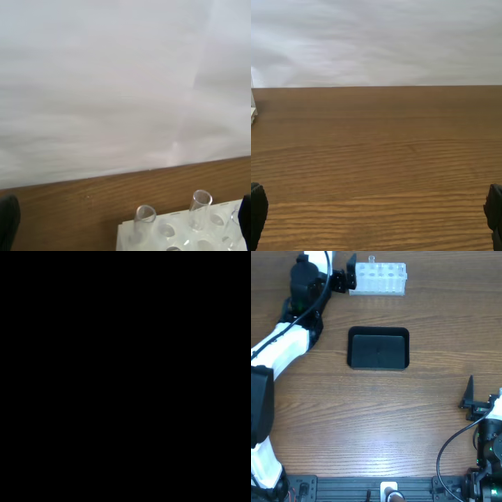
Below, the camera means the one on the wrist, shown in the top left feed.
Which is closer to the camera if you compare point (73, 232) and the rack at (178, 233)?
The rack at (178, 233).
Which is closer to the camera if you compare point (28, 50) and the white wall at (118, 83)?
Point (28, 50).
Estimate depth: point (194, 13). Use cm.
Around 25.4 cm.
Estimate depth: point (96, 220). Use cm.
Around 31.5 cm.
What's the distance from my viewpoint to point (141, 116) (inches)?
Around 12.8 in.
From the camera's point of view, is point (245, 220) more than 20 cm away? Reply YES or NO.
NO.
